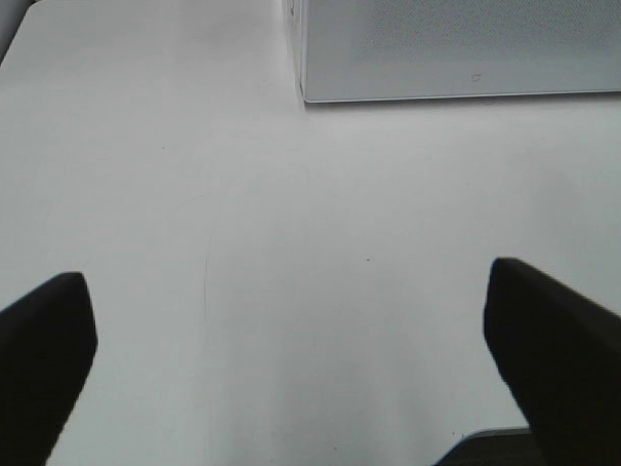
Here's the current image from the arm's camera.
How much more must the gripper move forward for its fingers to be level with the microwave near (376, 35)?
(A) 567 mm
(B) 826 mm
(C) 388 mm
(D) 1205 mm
C
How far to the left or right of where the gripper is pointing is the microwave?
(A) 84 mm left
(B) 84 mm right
B
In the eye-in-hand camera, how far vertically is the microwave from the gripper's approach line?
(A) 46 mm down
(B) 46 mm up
B
